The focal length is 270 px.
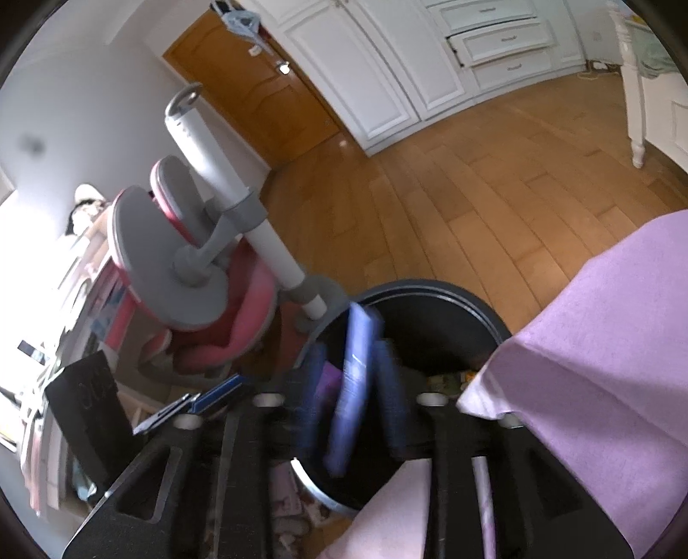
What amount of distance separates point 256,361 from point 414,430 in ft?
3.147

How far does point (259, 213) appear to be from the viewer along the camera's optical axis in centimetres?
56.9

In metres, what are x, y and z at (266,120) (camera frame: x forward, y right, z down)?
(2.430, -0.835, -1.722)

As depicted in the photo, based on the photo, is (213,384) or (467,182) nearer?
(213,384)

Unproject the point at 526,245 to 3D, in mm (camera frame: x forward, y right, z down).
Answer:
(692, 572, -110)

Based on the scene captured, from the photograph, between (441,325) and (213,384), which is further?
(213,384)

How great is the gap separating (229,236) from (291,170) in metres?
2.288

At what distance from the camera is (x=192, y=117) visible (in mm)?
387

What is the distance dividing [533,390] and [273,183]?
2934 millimetres

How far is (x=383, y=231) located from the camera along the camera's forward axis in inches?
44.59

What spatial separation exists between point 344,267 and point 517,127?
1.196 metres

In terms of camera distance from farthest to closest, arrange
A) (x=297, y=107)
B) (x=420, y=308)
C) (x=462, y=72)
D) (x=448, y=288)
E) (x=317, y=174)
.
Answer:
(x=297, y=107), (x=317, y=174), (x=462, y=72), (x=420, y=308), (x=448, y=288)

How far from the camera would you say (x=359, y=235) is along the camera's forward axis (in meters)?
1.212

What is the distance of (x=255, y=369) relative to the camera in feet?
2.992

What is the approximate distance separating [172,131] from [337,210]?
1.136 metres

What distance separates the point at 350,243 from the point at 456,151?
749mm

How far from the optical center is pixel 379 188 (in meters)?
1.367

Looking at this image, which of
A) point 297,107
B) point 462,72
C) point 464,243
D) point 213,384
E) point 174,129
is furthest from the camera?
point 297,107

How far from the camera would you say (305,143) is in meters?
2.660

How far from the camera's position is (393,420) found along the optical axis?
3.23 inches

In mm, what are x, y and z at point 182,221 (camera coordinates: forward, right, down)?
(581, -412, -150)

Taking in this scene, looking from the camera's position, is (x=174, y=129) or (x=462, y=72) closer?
(x=174, y=129)

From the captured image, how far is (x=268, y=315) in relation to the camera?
677 millimetres
